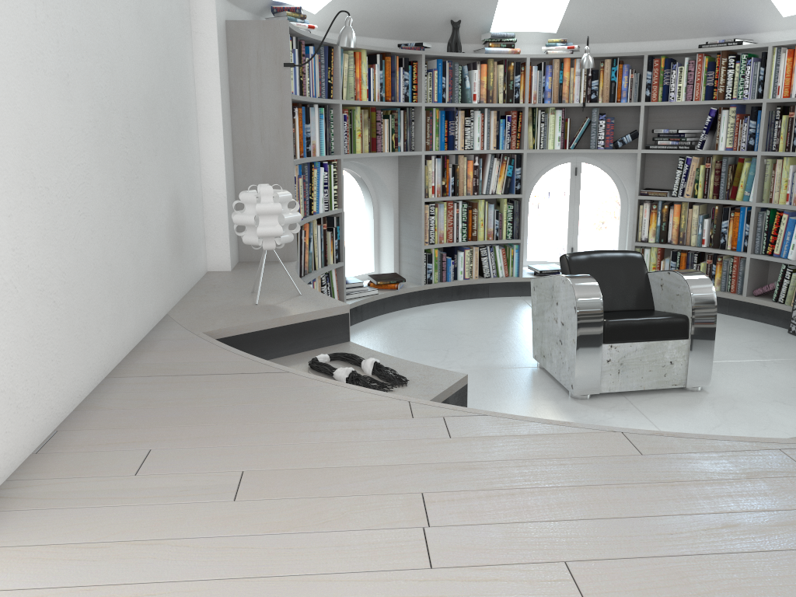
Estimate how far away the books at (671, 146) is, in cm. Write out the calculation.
Edge pixels: (647, 146), (695, 146)
True size: about 39.9 cm
Size in pixels = 695 - 647 = 48 px
Focal length: about 690 px
Depth = focal length * true size / size in pixels = 690 * 39.9 / 48 = 573.6 cm
